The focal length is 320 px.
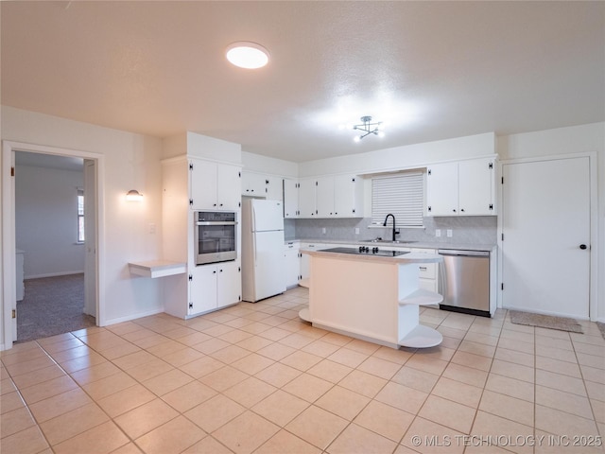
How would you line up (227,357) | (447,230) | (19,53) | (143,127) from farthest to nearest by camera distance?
1. (447,230)
2. (143,127)
3. (227,357)
4. (19,53)

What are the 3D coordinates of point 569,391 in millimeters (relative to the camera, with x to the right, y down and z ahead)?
(2050, 1259, 2426)

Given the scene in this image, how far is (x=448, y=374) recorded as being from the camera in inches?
107

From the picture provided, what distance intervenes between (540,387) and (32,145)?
17.5 feet

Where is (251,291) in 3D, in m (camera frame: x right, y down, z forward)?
(-0.81, 1.03, 5.03)

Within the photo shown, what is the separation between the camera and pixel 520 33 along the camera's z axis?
2.06 m

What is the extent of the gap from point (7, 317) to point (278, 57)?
12.3 feet

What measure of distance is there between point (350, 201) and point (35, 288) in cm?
645

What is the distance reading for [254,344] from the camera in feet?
11.0

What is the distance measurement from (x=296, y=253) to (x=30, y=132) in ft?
13.7

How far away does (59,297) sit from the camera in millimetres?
5520

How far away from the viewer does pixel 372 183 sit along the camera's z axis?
5871 millimetres

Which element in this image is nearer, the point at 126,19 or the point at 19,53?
the point at 126,19

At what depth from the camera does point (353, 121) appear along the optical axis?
3.82 meters

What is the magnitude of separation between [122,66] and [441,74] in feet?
8.37

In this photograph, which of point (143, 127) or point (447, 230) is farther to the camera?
point (447, 230)

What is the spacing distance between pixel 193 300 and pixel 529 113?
4.68m

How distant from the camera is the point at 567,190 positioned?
4.14 metres

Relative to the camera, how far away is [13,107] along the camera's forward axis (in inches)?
130

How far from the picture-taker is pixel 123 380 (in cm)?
265

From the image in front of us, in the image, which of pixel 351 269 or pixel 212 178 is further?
pixel 212 178

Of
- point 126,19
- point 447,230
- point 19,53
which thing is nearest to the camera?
point 126,19

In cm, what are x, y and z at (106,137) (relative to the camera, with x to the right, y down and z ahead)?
(-249, -114, 402)
